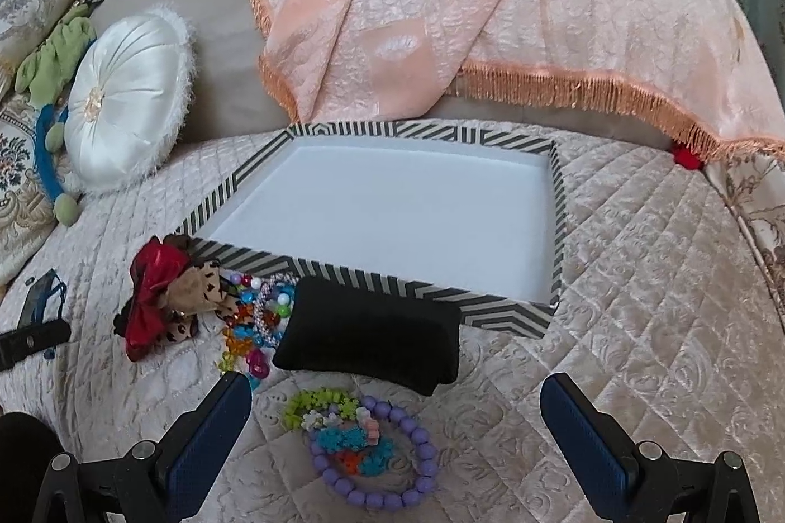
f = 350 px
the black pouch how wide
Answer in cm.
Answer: 4.8 centimetres
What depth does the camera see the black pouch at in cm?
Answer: 18.4 centimetres
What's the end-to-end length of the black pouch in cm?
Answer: 9.9 centimetres
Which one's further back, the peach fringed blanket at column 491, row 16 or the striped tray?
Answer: The peach fringed blanket
